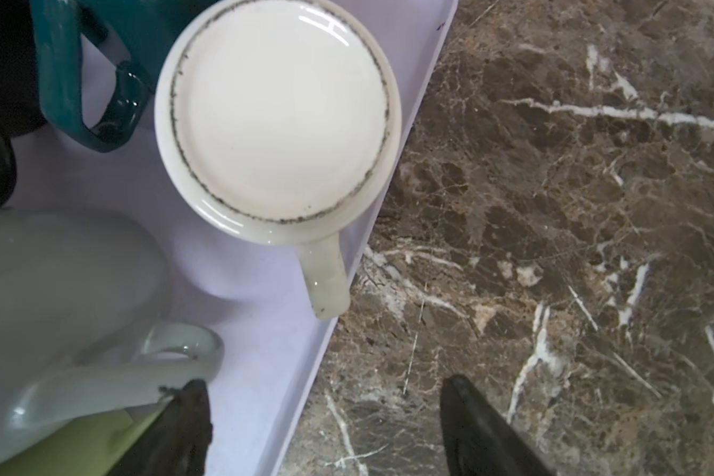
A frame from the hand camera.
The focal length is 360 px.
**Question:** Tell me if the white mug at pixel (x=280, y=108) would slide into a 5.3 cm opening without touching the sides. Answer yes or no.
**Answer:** no

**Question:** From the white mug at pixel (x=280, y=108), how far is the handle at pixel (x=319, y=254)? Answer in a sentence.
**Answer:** I'd say 4.8 cm.

